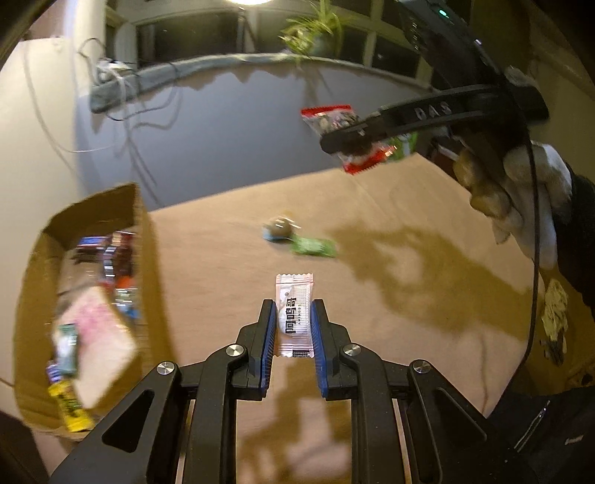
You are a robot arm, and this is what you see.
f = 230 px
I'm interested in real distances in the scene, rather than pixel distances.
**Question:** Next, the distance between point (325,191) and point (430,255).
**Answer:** 18.0cm

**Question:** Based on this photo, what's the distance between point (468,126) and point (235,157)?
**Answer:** 68.9cm

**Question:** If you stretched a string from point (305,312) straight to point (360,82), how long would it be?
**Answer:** 84.2cm

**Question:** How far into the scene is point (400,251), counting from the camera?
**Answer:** 26.9cm

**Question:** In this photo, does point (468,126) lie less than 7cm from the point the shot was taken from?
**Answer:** no

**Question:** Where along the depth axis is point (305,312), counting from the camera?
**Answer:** 12.0cm

